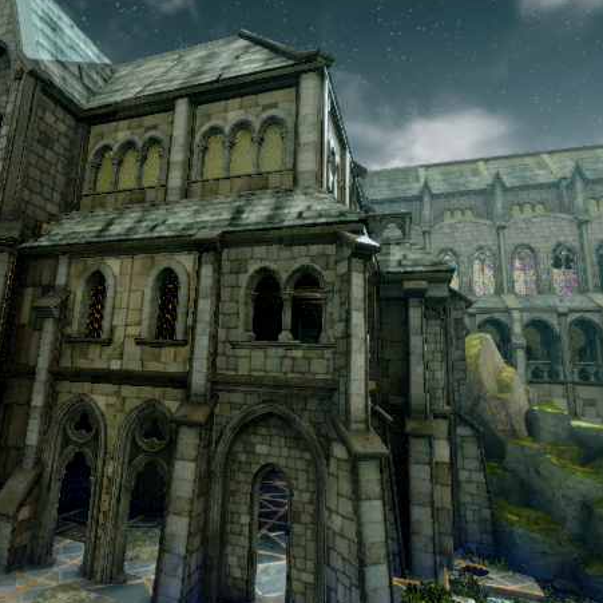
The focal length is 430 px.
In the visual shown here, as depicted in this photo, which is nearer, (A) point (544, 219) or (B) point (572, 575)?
(B) point (572, 575)

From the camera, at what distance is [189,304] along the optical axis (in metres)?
10.7

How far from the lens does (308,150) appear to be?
1194 centimetres

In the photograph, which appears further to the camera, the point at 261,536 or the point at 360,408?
the point at 261,536

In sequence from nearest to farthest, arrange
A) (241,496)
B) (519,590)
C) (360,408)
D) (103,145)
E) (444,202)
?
1. (360,408)
2. (241,496)
3. (519,590)
4. (103,145)
5. (444,202)

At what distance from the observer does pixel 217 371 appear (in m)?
10.2

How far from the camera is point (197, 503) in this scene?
30.0ft

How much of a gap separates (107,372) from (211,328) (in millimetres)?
3151

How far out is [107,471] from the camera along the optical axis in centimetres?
1038

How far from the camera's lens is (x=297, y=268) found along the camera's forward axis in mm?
10183

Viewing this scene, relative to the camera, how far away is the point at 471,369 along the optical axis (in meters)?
18.8

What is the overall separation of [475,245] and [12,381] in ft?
125

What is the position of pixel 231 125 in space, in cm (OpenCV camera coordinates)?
(-220, -552, 1300)

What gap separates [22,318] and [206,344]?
6371 millimetres

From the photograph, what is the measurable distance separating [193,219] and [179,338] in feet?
11.0

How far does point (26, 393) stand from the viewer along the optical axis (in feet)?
37.4

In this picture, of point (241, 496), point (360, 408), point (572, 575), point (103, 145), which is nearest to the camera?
point (360, 408)

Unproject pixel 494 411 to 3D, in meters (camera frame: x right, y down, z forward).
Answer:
(7.24, 4.16, 17.56)

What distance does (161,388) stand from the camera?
10440 mm

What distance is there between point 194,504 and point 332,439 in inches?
126

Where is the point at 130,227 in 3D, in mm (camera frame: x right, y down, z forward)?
(-4998, -2147, 11873)

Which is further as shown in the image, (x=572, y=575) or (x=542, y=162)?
(x=542, y=162)

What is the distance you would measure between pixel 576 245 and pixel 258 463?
3819 centimetres
